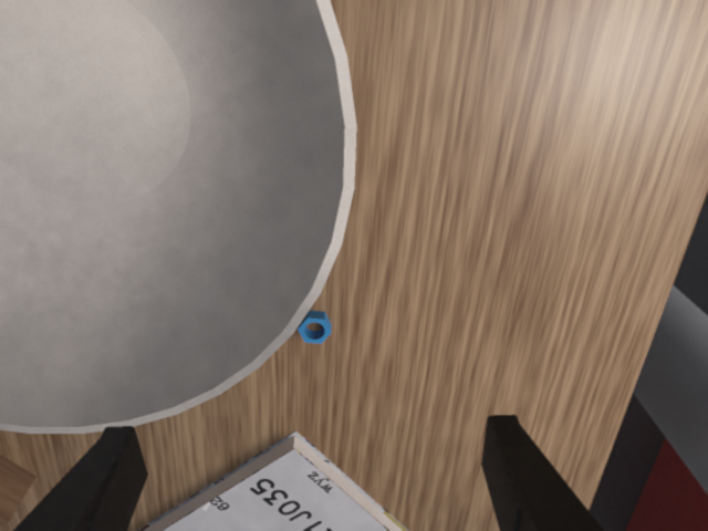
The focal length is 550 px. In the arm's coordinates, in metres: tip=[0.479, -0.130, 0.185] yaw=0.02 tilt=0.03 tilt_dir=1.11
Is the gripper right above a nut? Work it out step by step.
Nut: pixel (315, 334)
Spot straight below the gripper: (322, 248)
Error right in the picture ≈ -0.005 m
Error up in the picture ≈ -0.041 m
Picture right, in the arm's axes = (cos(yaw), sin(yaw)) = (cos(0.02), sin(0.02)) = (1.000, 0.020)
Picture up, in the arm's axes = (-sin(yaw), cos(yaw)) = (-0.020, 1.000)
Move = error right × picture right + error up × picture up = -0.005 × (1.000, 0.020) + (-0.041) × (-0.020, 1.000) = (-0.004, -0.041) m
Goal = tip + move = (0.479, -0.130) + (-0.004, -0.041) = (0.475, -0.171) m
Length of the move = √((-0.004)² + (-0.041)²) = 0.041 m
Lined up (within 0.02 m)? 0.041 ≥ 0.02, so no
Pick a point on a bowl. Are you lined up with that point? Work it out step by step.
Bowl: pixel (162, 199)
Spot straight below the gripper: (322, 248)
Error right in the picture ≈ -0.061 m
Error up in the picture ≈ 0.025 m
Picture right, in the arm's axes = (cos(yaw), sin(yaw)) = (cos(0.02), sin(0.02)) = (1.000, 0.020)
Picture up, in the arm's axes = (-sin(yaw), cos(yaw)) = (-0.020, 1.000)
Move = error right × picture right + error up × picture up = -0.061 × (1.000, 0.020) + 0.025 × (-0.020, 1.000) = (-0.061, 0.024) m
Goal = tip + move = (0.479, -0.130) + (-0.061, 0.024) = (0.418, -0.106) m
Length of the move = √((-0.061)² + 0.024²) = 0.066 m
Lined up (within 0.02 m)? 0.066 ≥ 0.02, so no
